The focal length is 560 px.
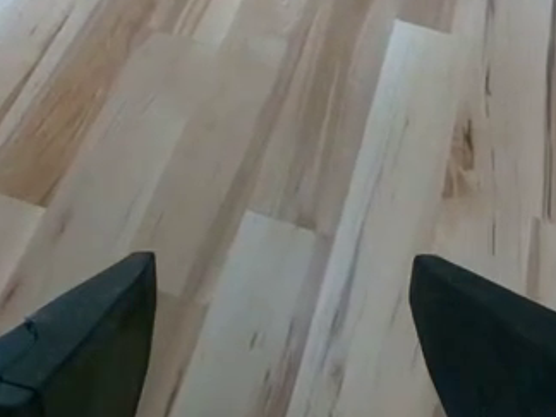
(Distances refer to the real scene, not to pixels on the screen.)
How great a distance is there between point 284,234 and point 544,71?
18.2cm

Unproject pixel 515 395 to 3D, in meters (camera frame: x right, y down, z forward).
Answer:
(0.032, 0.025, 0.078)

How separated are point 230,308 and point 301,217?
5.5 centimetres

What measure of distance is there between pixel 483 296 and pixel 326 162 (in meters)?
0.20

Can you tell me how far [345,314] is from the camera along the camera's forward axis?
0.25 meters

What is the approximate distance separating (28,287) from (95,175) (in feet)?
0.20

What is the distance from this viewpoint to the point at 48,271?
0.24 meters

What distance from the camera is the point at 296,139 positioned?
286 mm

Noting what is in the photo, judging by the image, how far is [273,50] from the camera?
30.9 centimetres

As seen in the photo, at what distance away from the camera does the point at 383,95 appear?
30.3 cm

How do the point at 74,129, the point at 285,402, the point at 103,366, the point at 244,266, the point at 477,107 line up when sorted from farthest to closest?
the point at 477,107 > the point at 74,129 > the point at 244,266 > the point at 285,402 > the point at 103,366

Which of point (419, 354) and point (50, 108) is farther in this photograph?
point (50, 108)

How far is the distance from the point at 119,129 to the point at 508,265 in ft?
0.66

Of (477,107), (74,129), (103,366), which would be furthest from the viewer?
(477,107)

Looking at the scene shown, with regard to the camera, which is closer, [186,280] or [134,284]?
[134,284]

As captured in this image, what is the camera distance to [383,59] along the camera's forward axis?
12.35 inches

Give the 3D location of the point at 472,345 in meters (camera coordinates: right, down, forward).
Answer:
(0.030, 0.021, 0.088)

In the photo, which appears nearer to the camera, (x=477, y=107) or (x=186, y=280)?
(x=186, y=280)

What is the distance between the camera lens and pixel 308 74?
11.98 inches

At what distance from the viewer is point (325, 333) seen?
0.24 metres

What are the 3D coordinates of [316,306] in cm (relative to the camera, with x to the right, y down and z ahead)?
(1.7, 4.3, 25.0)

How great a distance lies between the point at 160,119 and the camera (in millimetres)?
284

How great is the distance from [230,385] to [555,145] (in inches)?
8.16
